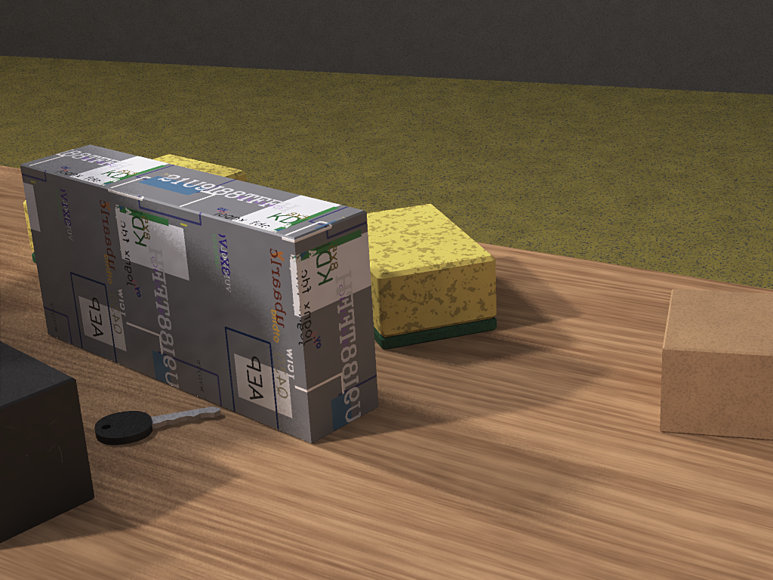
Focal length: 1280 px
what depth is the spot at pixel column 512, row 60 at I'd say 147.0 inches.
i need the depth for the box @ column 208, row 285 21.2 inches.
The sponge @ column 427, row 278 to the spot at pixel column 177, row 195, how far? About 4.9 inches, straight-line.
